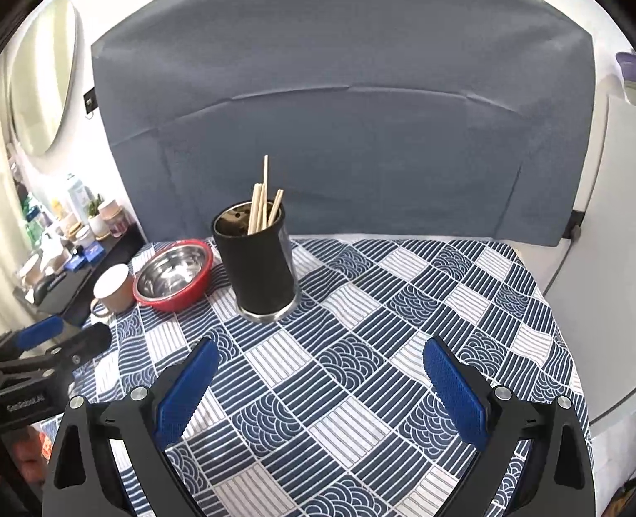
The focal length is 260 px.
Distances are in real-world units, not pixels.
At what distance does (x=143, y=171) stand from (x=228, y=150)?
25.0 centimetres

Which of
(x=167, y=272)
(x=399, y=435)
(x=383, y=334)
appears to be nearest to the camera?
(x=399, y=435)

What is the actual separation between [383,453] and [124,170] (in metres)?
0.779

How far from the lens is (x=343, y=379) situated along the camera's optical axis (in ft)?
1.037

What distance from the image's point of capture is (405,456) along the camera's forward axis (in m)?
0.221

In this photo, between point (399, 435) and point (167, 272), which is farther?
point (167, 272)

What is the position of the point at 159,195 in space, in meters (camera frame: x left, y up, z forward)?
(0.392, 0.159, 0.534)

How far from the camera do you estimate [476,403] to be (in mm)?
62

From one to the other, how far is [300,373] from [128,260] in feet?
1.892

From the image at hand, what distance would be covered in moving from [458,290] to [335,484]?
378mm

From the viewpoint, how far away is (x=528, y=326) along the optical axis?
1.089 ft

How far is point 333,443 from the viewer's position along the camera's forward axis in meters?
0.248

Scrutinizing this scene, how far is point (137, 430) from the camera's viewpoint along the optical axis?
47 millimetres

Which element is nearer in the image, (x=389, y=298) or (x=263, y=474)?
(x=263, y=474)

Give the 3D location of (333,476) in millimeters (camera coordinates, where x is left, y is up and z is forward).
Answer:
(-18, -247, 213)

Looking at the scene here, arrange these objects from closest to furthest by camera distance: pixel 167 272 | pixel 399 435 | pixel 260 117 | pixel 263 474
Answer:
pixel 263 474 < pixel 399 435 < pixel 260 117 < pixel 167 272

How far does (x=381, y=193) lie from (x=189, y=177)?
412mm

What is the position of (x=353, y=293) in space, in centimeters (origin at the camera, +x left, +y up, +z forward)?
(-6.1, -6.1, 43.7)

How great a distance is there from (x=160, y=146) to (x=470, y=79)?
0.629 m

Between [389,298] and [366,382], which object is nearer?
[366,382]

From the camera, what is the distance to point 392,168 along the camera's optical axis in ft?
1.463

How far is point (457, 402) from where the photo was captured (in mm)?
74

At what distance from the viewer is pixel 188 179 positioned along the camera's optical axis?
50.0 cm
